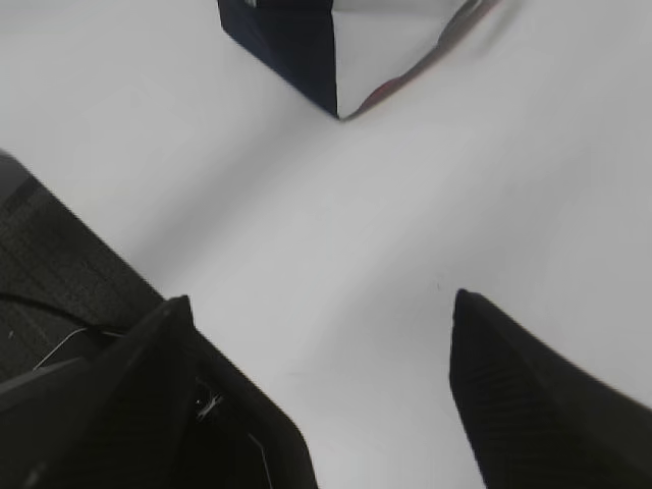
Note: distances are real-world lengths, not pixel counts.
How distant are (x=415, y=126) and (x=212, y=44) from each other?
0.623 feet

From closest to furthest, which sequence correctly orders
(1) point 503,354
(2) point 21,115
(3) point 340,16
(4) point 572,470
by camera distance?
(4) point 572,470 → (1) point 503,354 → (3) point 340,16 → (2) point 21,115

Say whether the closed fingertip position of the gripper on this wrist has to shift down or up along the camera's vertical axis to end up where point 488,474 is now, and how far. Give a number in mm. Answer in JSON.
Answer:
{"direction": "down", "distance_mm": 25}

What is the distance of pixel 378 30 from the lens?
0.350 m

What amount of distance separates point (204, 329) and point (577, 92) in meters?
0.354

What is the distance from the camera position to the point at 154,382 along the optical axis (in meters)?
0.094

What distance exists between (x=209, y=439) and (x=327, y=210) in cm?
76.7

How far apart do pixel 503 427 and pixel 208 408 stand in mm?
1028

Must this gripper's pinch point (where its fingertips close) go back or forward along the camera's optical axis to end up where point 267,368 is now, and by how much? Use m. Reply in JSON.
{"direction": "forward", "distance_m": 0.227}

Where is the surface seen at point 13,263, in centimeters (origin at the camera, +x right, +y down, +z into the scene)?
(-72.2, 8.6, 115.7)

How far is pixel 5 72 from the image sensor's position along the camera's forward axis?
1.405ft

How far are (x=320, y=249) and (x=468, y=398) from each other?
26.9 centimetres

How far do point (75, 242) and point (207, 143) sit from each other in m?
0.915

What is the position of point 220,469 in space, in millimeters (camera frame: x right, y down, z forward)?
(-204, 460, 953)

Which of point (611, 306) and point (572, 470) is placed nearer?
point (572, 470)

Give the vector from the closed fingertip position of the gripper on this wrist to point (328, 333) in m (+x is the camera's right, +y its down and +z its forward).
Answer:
(0.001, 0.051, 0.234)

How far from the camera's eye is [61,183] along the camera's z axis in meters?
0.393

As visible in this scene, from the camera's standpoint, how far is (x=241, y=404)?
1033mm

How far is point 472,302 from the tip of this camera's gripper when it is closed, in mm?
36

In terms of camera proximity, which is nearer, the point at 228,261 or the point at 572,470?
the point at 572,470

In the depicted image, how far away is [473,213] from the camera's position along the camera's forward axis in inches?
15.12

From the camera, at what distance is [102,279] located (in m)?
1.140

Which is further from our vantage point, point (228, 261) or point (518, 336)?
point (228, 261)

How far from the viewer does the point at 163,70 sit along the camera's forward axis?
1.405ft

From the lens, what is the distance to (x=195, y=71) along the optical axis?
42.8 cm

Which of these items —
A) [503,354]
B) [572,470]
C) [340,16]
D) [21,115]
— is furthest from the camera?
[21,115]

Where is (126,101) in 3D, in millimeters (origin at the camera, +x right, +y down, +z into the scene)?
(-167, -104, 418)
